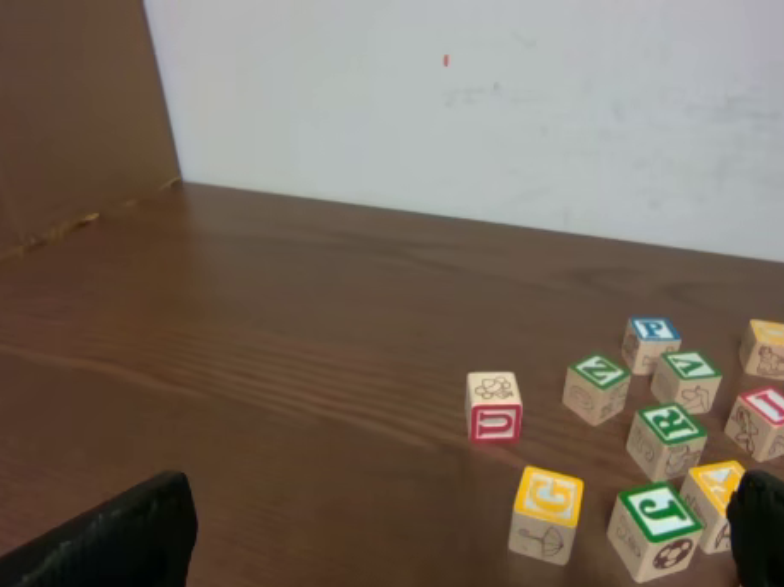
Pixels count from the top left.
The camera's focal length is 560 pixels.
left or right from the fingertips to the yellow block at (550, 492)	right
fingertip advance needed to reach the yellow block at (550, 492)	13 cm
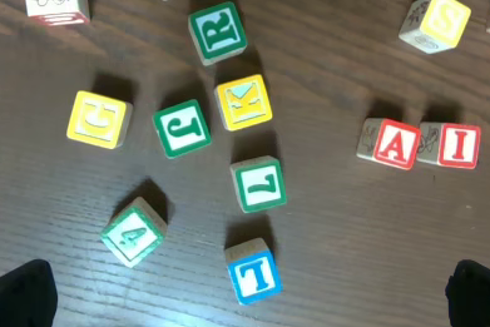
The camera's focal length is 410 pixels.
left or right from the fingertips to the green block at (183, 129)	left
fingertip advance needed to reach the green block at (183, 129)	16 cm
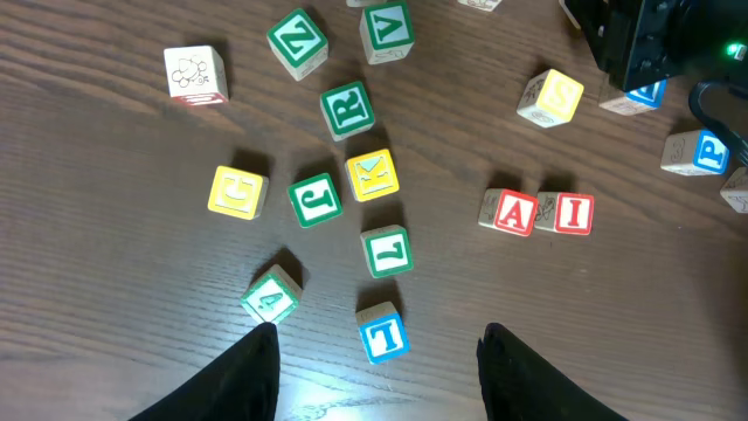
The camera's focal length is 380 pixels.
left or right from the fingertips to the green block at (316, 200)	left
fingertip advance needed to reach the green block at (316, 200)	16 cm
